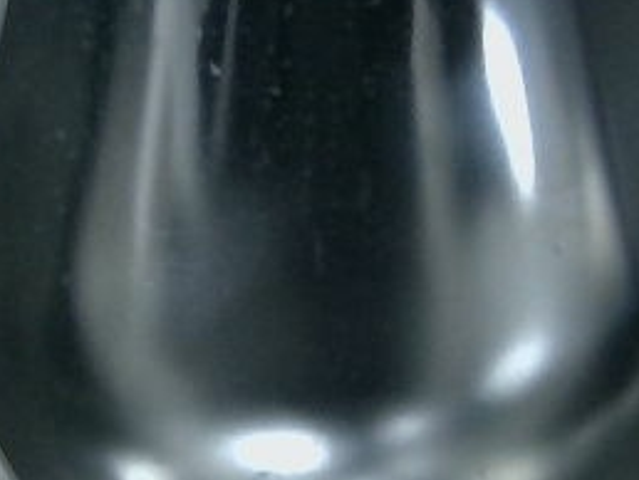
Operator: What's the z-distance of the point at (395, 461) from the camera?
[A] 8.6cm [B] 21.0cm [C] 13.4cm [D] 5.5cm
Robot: [C] 13.4cm
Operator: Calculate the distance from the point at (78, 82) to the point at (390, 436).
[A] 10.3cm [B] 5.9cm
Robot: [B] 5.9cm
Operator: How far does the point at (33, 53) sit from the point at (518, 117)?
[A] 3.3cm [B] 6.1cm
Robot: [B] 6.1cm
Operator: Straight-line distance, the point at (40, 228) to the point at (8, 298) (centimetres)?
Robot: 1.0cm
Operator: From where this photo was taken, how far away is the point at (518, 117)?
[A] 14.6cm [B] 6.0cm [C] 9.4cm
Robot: [A] 14.6cm
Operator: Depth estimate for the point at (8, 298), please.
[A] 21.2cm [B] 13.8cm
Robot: [B] 13.8cm
